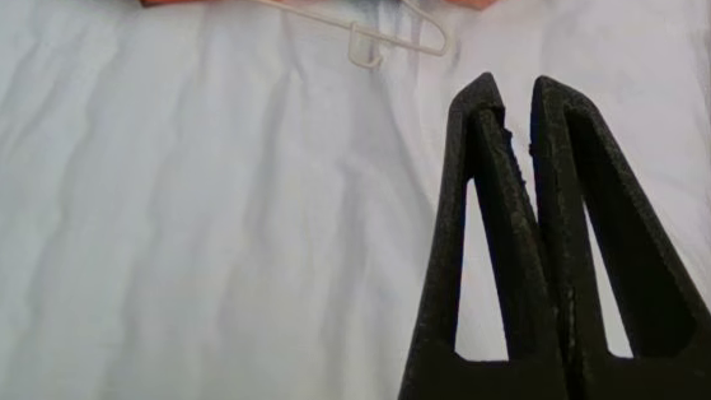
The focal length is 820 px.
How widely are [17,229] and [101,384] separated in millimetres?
121

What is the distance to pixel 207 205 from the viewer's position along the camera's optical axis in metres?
0.56

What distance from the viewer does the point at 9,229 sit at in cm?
57.1

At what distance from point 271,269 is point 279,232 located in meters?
0.03

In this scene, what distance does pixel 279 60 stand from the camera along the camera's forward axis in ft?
1.95

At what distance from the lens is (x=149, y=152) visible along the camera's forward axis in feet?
1.90

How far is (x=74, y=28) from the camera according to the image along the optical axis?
24.58 inches

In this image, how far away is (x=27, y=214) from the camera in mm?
574

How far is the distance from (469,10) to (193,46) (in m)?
0.20

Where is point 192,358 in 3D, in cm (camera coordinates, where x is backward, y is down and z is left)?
(-52.7, 9.6, 9.7)

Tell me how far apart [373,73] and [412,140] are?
6.1 cm

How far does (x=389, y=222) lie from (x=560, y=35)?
0.615 ft

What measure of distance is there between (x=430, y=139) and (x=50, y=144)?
0.860ft

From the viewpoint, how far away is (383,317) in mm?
515

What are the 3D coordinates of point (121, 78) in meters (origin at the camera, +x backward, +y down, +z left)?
(-0.604, -0.088, 0.165)

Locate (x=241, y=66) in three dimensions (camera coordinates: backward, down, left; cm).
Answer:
(-59.6, -9.6, 8.0)

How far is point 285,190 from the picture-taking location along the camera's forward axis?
0.56 metres

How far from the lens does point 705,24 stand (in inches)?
23.15
